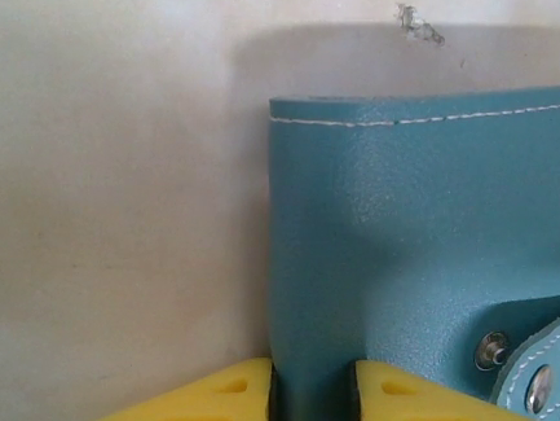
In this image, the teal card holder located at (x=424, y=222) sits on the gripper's right.
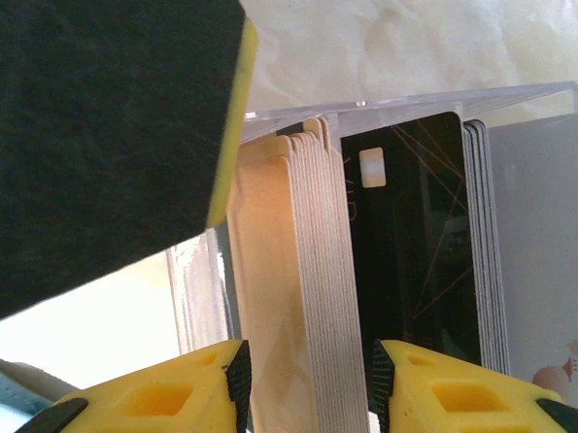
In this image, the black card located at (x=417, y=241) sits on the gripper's right.
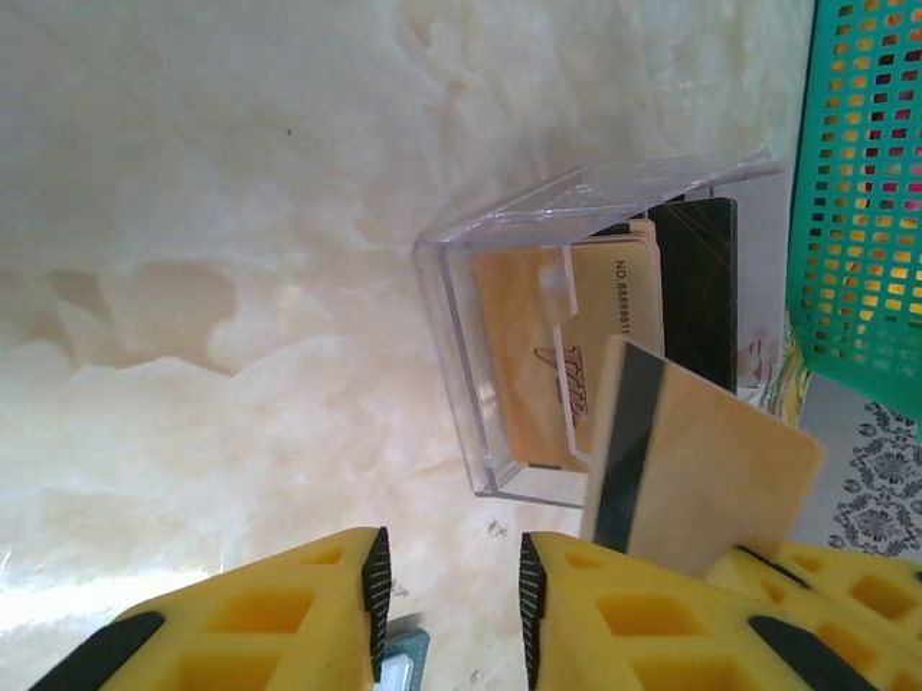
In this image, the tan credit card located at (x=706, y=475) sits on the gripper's right.
